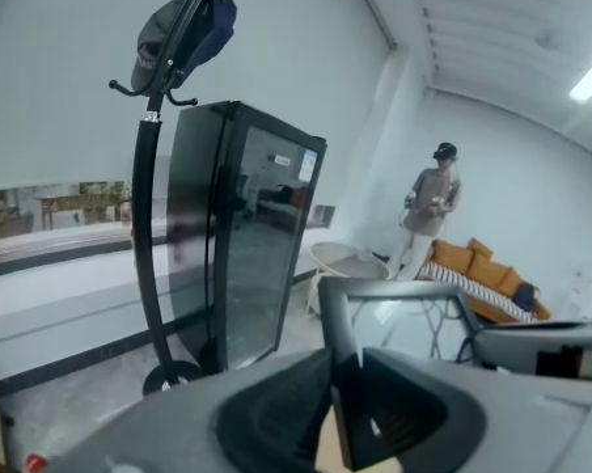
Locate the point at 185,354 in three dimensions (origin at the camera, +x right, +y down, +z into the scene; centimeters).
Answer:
(-54.5, 53.9, 82.0)

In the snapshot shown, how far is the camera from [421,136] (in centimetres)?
212.1

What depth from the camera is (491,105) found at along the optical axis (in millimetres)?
1467

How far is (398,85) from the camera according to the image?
1453mm

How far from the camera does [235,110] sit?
40.8 centimetres

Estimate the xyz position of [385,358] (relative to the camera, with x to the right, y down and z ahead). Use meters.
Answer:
(0.042, 0.060, 0.079)

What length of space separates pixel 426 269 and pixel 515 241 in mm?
1267

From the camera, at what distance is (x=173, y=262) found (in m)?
0.732

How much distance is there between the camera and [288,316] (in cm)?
124.9

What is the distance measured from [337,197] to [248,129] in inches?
60.03

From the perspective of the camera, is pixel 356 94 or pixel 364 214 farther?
pixel 364 214

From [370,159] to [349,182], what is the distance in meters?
0.299

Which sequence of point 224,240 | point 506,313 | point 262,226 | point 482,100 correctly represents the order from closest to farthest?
point 224,240 < point 262,226 < point 506,313 < point 482,100

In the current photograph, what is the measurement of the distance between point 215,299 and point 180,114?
2.017 feet

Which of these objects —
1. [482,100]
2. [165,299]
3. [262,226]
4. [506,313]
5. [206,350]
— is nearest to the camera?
[262,226]

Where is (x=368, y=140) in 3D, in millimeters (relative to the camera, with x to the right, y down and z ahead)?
(645, -907, 1670)

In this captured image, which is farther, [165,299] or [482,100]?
[482,100]

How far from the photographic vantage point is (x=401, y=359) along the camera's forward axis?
2.90 inches

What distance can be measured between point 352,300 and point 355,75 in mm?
1815

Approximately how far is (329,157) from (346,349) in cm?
161.5

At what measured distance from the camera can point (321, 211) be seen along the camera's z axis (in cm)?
201.5

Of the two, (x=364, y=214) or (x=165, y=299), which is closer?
(x=165, y=299)

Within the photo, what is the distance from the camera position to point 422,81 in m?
1.761
